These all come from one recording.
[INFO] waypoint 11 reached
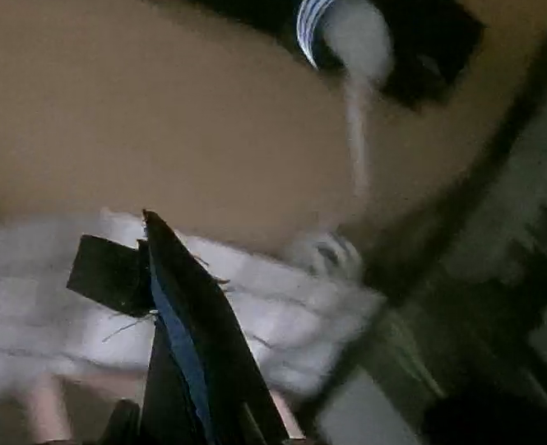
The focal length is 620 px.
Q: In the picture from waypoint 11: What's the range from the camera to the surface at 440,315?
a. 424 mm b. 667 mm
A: a
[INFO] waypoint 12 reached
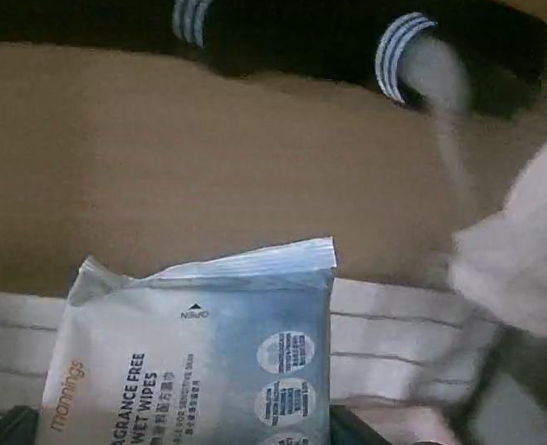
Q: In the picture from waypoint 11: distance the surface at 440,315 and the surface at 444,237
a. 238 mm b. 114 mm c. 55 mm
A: c
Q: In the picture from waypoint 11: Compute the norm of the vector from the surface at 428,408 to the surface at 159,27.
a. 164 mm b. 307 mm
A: b
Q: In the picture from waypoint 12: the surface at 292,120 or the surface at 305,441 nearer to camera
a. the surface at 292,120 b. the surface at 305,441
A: b
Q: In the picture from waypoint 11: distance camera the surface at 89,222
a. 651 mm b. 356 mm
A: b
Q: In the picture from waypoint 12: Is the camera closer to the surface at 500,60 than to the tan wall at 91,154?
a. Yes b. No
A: b
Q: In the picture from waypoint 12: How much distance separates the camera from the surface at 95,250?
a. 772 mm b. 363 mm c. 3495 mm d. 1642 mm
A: b
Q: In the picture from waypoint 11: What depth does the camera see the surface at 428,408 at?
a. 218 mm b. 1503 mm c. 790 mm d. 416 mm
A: d
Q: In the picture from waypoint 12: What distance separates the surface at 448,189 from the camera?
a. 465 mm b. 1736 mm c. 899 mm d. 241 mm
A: a
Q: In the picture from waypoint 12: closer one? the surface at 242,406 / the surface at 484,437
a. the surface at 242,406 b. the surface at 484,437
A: a
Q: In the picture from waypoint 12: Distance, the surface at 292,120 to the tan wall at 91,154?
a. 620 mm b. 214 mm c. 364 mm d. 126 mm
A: d
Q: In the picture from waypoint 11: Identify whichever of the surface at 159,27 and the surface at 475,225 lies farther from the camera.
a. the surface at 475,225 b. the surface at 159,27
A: a
